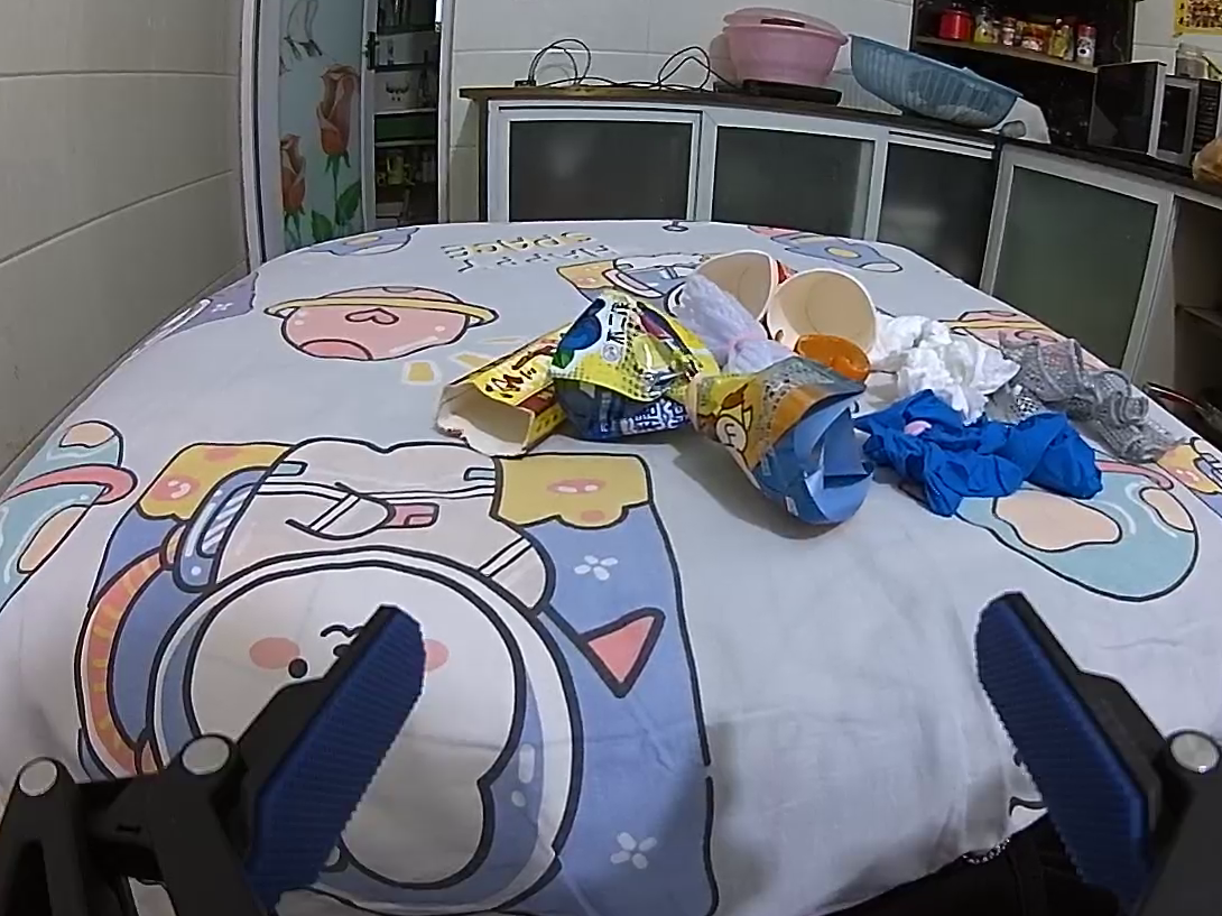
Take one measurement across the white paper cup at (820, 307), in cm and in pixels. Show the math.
Actual span: about 7.3 cm
Edges: (769, 303), (875, 313)
Span in pixels = sqrt((875 - 769)^2 + (313 - 303)^2) = 106 px
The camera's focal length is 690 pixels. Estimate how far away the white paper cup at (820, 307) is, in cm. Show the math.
Depth = focal length * actual span / span in pixels = 690 * 7.3 / 106 = 47.5 cm
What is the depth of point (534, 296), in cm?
57.1
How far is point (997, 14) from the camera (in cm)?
200.1
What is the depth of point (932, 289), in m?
0.72
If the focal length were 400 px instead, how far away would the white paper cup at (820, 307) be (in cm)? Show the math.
Depth = focal length * actual span / span in pixels = 400 * 7.3 / 106 = 27.5 cm
